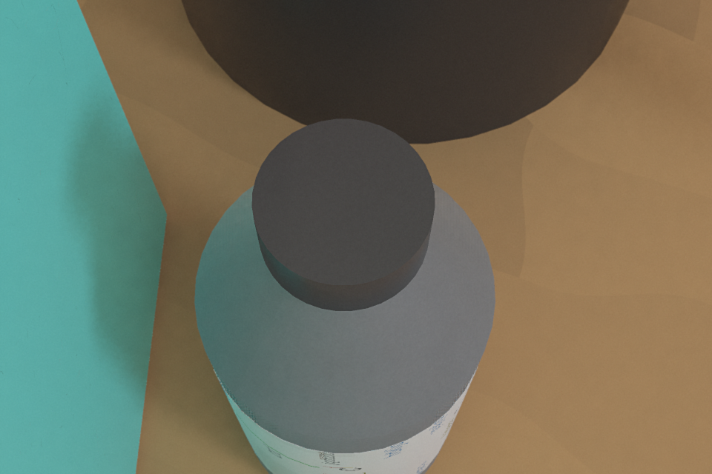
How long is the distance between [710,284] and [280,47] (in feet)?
0.50

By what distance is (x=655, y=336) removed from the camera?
0.31 meters

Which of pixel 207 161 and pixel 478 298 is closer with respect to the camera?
pixel 478 298

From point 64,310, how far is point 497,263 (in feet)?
0.48

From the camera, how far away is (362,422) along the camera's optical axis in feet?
0.63

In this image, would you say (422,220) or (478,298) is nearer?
(422,220)

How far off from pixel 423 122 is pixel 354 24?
5.7 centimetres

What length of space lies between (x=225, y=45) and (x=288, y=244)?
17.3 centimetres

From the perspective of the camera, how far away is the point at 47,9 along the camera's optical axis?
0.642 feet

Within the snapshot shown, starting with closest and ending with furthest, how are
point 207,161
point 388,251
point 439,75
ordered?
point 388,251
point 439,75
point 207,161

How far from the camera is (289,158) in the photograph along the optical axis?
0.549ft

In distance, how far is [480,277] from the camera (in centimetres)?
20.0

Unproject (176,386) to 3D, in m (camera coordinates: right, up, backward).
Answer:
(-0.054, -0.045, -0.301)

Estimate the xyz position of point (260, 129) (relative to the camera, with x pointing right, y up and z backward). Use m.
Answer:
(-0.032, 0.036, -0.334)

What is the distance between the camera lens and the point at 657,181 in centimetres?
32.8

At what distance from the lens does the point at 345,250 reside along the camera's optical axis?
6.34 inches

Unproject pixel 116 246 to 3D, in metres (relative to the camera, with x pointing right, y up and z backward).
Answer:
(-0.061, -0.003, -0.256)

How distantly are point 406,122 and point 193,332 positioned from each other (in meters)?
0.09

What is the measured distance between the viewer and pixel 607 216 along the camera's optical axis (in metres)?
0.32

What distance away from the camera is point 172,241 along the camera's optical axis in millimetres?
319

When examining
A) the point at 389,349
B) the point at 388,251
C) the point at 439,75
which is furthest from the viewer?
the point at 439,75

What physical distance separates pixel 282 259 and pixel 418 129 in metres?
0.17
